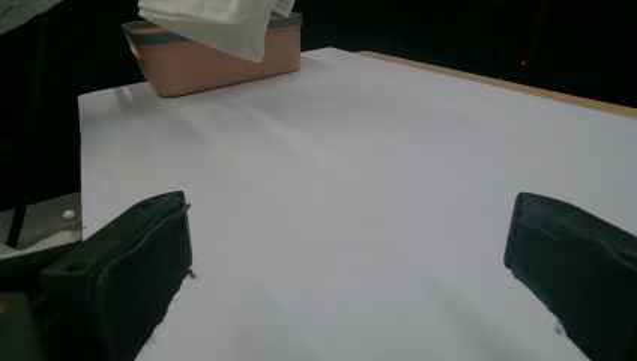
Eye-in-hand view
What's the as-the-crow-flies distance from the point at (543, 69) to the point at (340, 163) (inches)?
53.9 inches

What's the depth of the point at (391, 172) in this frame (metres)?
0.281 metres

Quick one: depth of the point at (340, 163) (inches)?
11.8 inches

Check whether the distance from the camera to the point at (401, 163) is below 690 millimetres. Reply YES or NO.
YES

